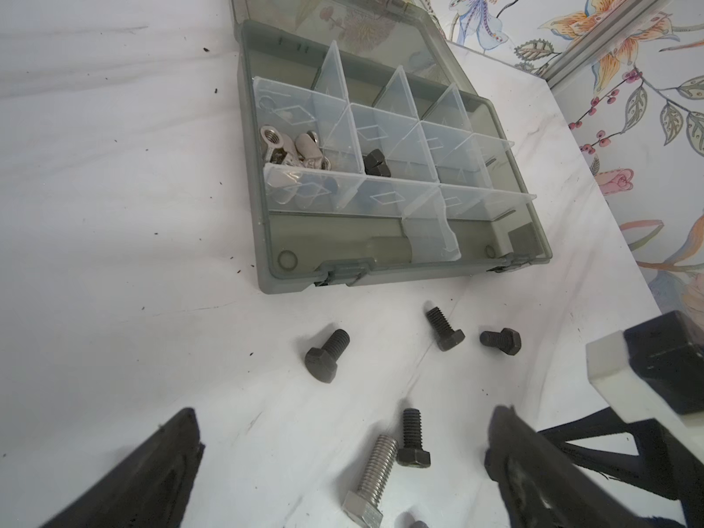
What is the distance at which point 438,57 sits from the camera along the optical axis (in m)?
0.415

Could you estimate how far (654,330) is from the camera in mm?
150

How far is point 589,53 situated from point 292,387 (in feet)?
2.668

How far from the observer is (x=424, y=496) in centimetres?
22.0

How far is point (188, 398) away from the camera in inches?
6.81

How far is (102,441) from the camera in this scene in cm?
15.1

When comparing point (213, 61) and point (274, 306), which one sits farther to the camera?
point (213, 61)

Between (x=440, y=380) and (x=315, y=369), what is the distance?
119 millimetres

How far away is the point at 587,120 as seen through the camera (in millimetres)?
628

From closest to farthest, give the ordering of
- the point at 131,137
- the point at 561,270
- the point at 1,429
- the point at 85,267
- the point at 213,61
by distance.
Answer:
the point at 1,429 < the point at 85,267 < the point at 131,137 < the point at 213,61 < the point at 561,270

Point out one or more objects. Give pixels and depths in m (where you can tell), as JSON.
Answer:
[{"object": "silver screw", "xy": [377, 467], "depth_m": 0.197}, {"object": "black screw", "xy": [412, 434], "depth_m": 0.216}, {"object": "open organizer box", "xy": [288, 274]}]

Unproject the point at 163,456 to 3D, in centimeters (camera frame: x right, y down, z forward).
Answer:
(-4.9, 4.6, 7.7)

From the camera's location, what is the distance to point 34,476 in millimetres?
137

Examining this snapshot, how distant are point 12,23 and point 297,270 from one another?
24.7 centimetres

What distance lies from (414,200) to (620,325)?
392 millimetres

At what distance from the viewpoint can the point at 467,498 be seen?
236 mm

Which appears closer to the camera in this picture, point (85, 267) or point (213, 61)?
point (85, 267)

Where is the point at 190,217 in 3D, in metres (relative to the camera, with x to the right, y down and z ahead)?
(-0.114, -0.031, 0.205)
